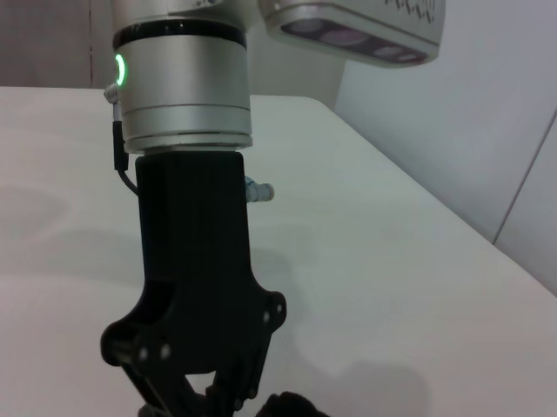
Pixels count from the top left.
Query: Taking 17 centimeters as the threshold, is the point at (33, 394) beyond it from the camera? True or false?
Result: True
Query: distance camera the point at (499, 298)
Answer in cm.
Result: Around 47.1 centimeters.
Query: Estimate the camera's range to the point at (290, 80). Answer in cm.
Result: Estimated at 118.3 centimeters.
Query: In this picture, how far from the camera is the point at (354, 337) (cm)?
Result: The camera is 38.8 centimeters from the point at (354, 337).
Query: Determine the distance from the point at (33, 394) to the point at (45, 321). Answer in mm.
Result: Around 57 millimeters.
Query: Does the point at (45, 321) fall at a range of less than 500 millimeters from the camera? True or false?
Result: True
